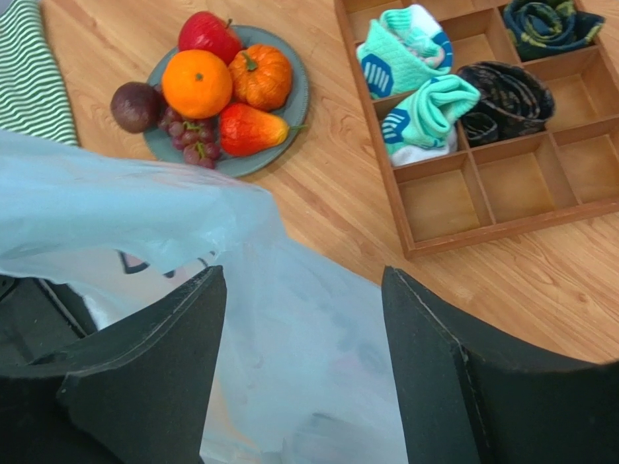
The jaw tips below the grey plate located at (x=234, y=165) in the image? Yes.
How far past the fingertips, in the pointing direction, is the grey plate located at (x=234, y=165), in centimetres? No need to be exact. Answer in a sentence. The remaining forward travel before the fingers are even with the grey plate located at (x=234, y=165) is 30 cm.
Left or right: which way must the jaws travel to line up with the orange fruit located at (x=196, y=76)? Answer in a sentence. To center on the orange fruit located at (x=196, y=76), the arm must translate left.
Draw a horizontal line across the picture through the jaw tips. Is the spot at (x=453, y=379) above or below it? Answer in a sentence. In the picture, the spot at (x=453, y=379) is below the jaw tips.
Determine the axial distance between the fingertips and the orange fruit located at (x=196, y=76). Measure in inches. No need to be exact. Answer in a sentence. The fingertips would come level with the orange fruit located at (x=196, y=76) after a forward move of 13 in.
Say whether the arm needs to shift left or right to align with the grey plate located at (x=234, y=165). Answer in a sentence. The side of the gripper that the grey plate located at (x=234, y=165) is on is the left.
